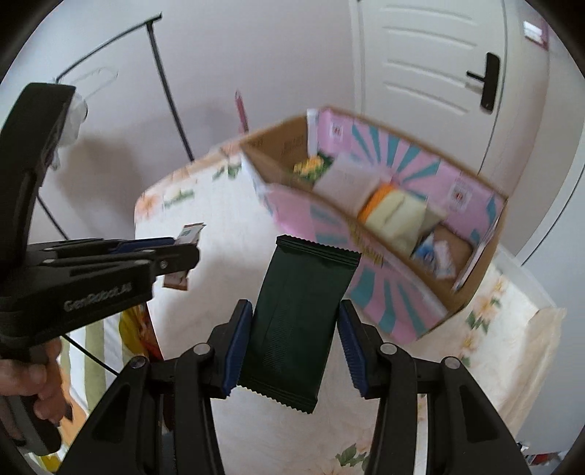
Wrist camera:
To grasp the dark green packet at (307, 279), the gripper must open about 43 mm.
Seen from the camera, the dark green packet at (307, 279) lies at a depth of 121 mm.
